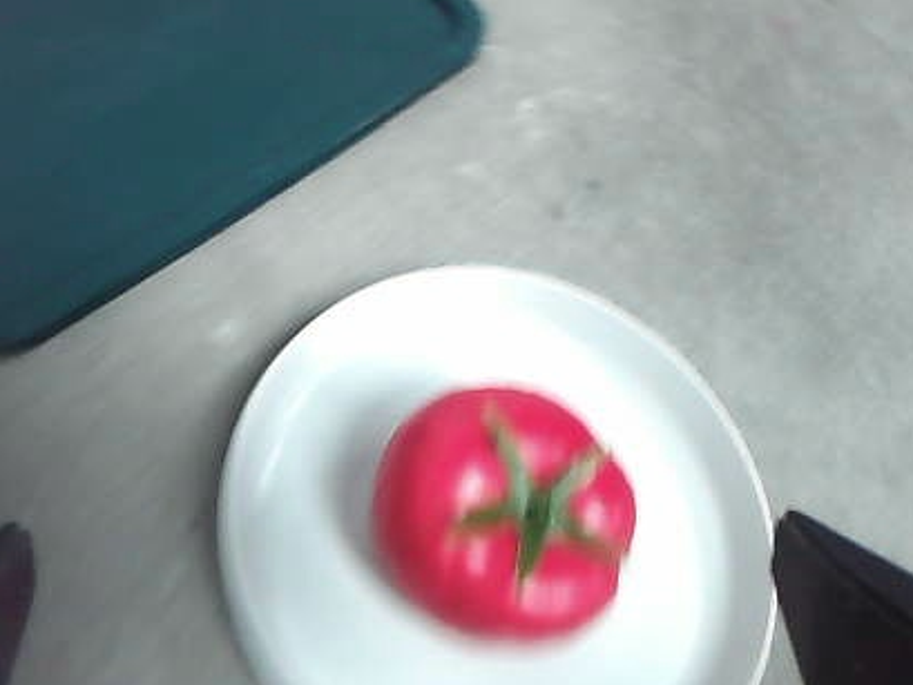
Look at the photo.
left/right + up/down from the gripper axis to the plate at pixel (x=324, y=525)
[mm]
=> The in-plane displacement from the gripper axis to the plate at pixel (x=324, y=525) amounts to 28 mm to the left and 114 mm down.
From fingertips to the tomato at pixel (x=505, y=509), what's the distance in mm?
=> It's 173 mm.
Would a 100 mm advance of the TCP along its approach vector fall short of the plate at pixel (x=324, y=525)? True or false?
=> True
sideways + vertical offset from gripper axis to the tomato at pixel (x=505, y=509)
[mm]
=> You'd move 27 mm to the right and 87 mm down.
